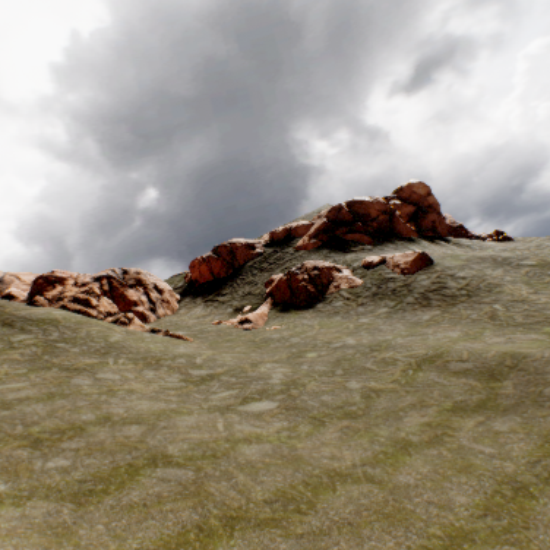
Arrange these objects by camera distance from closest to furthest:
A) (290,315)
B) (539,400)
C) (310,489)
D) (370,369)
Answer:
1. (310,489)
2. (539,400)
3. (370,369)
4. (290,315)

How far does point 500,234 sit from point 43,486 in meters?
51.7

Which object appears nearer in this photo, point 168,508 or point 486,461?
point 168,508

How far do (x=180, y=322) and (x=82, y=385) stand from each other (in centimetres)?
1864

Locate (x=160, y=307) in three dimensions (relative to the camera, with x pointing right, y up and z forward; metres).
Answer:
(-10.13, -2.91, 40.47)

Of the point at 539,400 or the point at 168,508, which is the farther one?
the point at 539,400

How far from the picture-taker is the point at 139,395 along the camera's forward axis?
17664 mm

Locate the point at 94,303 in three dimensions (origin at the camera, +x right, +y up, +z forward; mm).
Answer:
(-12319, -1966, 31177)

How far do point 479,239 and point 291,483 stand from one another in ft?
157

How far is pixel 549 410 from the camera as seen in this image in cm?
1500

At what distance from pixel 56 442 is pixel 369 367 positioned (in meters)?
12.9

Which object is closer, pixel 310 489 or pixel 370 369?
pixel 310 489

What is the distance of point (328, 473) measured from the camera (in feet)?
40.3

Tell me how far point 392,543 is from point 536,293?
2304cm

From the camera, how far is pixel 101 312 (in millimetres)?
30985

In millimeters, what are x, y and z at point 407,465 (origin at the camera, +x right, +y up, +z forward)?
(3489, -5099, 12796)

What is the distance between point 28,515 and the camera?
9.61 metres

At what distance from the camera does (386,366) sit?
67.7 feet

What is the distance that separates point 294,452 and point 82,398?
812 centimetres

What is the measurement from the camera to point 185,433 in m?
14.2

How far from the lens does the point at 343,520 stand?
10.2m

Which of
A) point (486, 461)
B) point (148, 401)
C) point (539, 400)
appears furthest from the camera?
point (148, 401)

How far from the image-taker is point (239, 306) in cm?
3827
